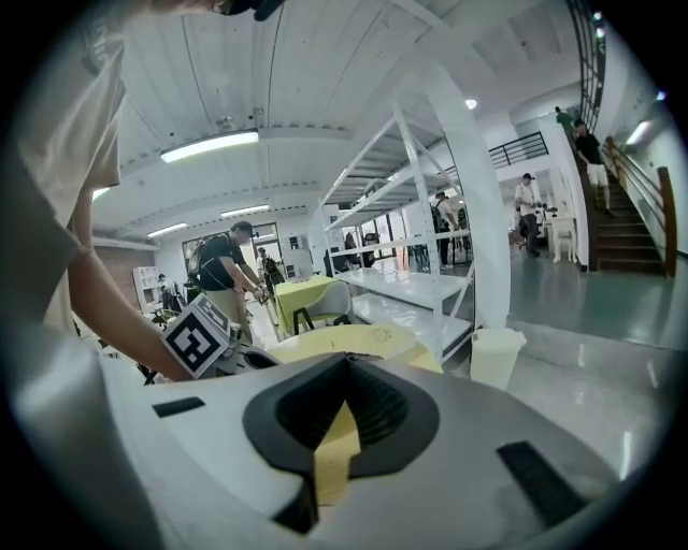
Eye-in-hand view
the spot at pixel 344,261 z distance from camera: 343 centimeters.
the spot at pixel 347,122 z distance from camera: 193 centimeters.
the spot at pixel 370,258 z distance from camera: 385 centimeters.
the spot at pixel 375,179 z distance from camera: 148 centimeters.
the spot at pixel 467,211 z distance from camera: 101 centimeters.
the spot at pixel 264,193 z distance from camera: 348 centimeters.
